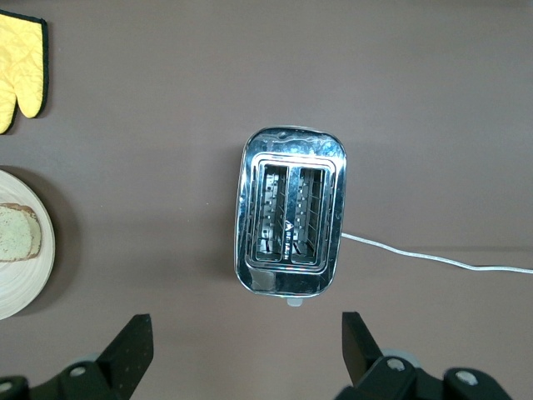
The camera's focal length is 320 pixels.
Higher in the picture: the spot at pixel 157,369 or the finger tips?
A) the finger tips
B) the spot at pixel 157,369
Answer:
A) the finger tips
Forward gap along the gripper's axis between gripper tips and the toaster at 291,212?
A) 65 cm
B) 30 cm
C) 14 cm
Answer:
B) 30 cm
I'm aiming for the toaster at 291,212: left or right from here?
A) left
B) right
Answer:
B) right
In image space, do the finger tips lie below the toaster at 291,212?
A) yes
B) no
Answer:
A) yes
